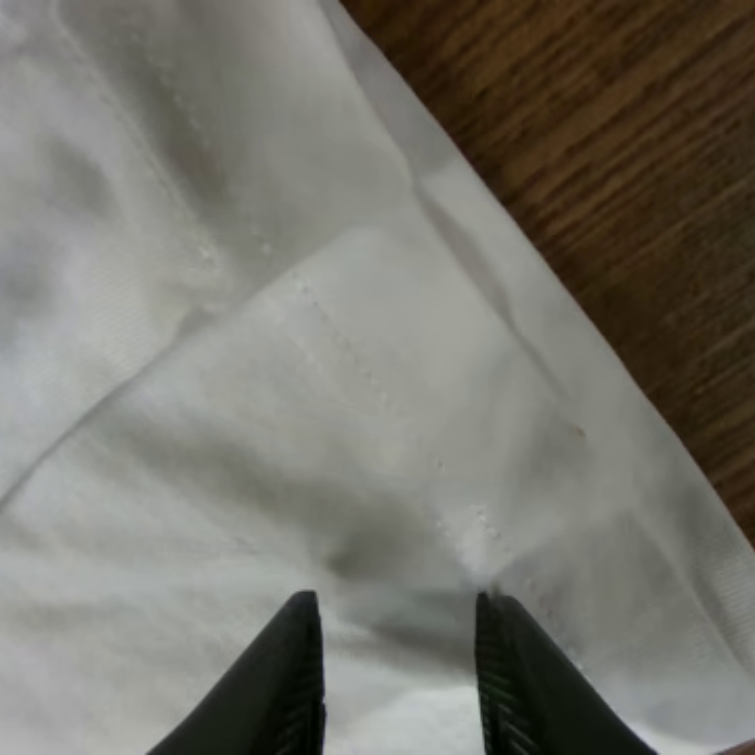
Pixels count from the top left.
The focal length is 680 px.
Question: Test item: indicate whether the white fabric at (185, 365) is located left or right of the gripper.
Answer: Left.

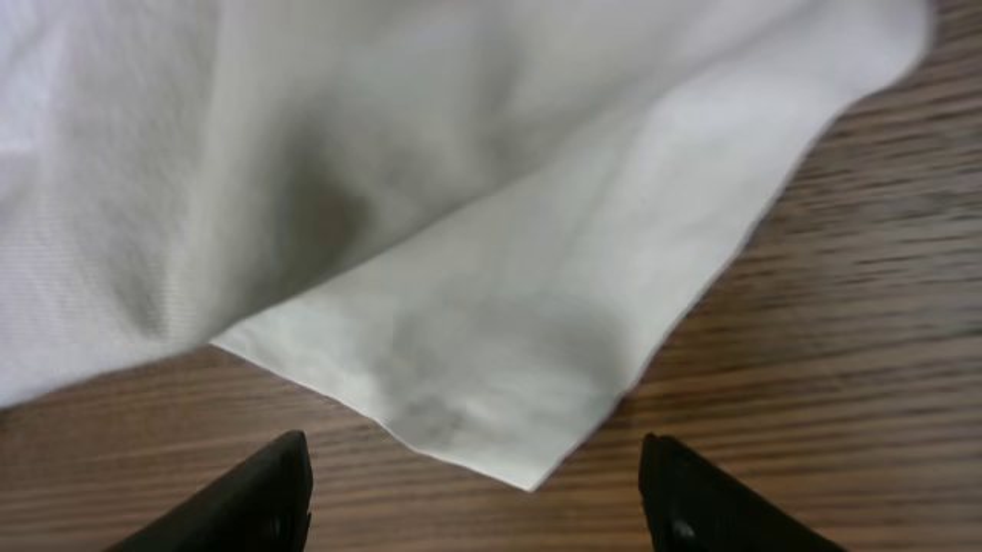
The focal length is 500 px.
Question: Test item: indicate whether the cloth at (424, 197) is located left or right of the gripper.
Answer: Left.

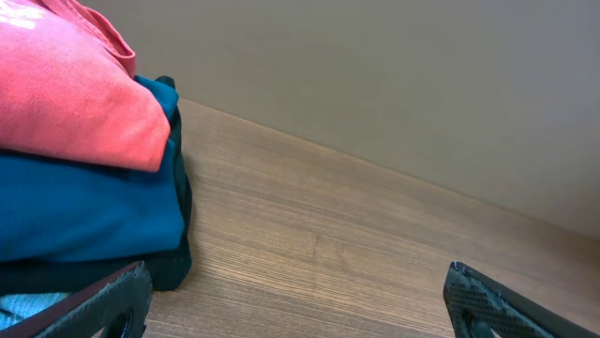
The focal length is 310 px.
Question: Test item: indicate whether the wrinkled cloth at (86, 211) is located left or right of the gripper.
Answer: Left.

